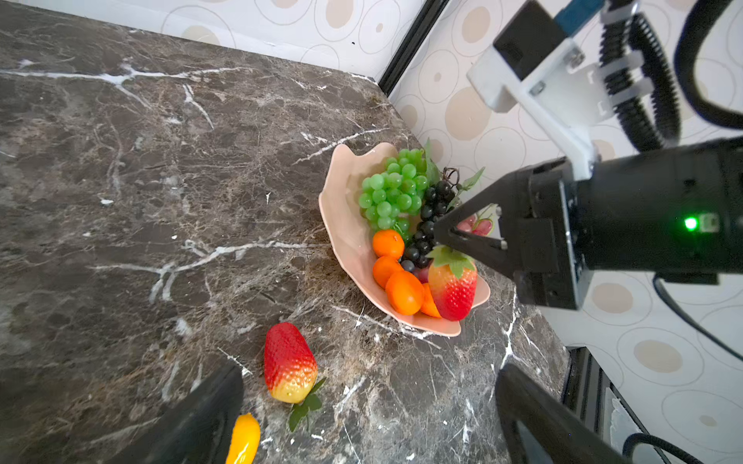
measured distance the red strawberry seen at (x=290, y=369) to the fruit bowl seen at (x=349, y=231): 17 centimeters.
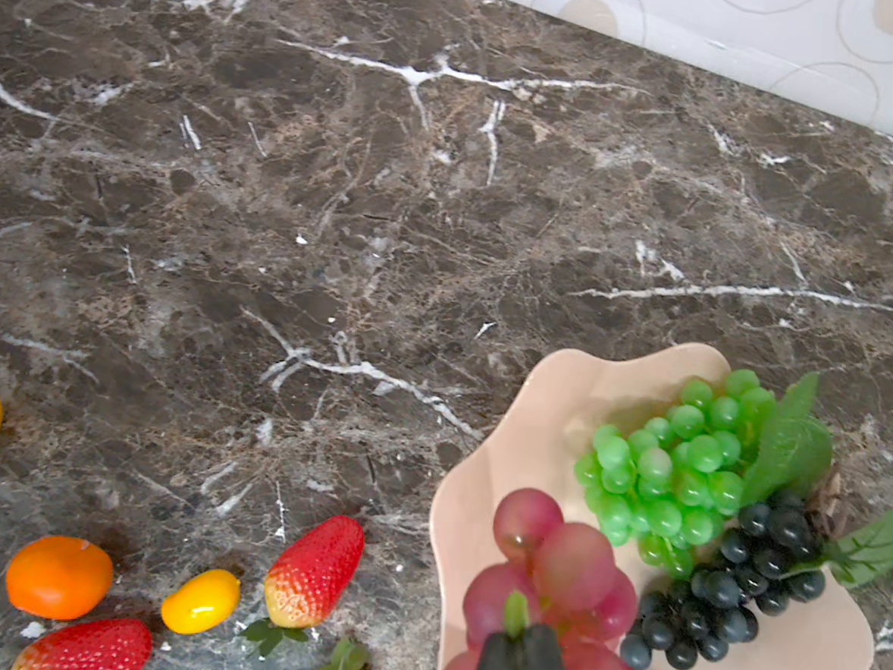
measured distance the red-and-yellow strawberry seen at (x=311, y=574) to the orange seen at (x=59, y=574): 12 centimeters.
